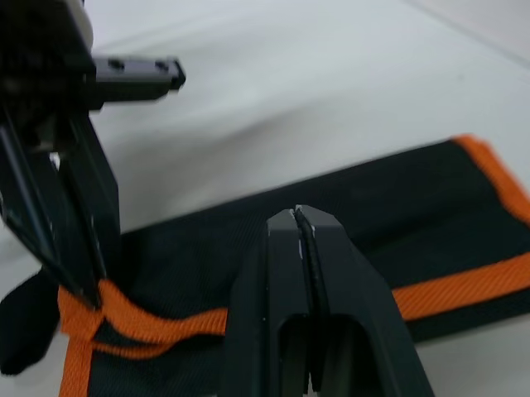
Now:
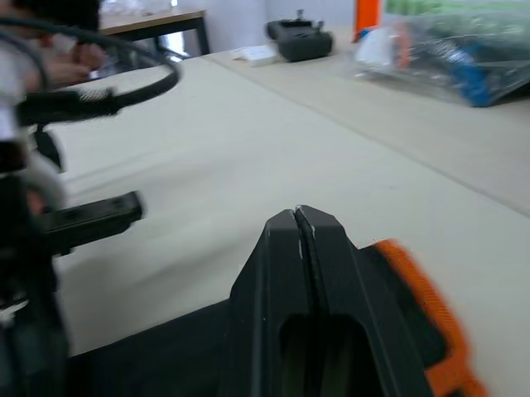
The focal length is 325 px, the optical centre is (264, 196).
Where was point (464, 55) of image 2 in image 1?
out of view
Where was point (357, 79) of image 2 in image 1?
out of view
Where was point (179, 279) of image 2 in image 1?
[217, 164]
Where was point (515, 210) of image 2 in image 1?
out of view
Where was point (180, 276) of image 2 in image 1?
[217, 160]
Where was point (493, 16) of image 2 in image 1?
out of view
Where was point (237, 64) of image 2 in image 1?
out of view
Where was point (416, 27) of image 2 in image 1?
out of view
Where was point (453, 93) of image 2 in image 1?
out of view
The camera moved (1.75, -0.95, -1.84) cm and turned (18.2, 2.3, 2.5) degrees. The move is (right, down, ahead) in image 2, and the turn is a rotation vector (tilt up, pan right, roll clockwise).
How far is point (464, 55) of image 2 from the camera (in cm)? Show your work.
Same point in image 1: out of view, so can't triangulate
Depth ≈ 34.0 cm
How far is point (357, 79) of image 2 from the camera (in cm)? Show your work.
Same point in image 1: out of view, so can't triangulate
Depth ≈ 45.3 cm
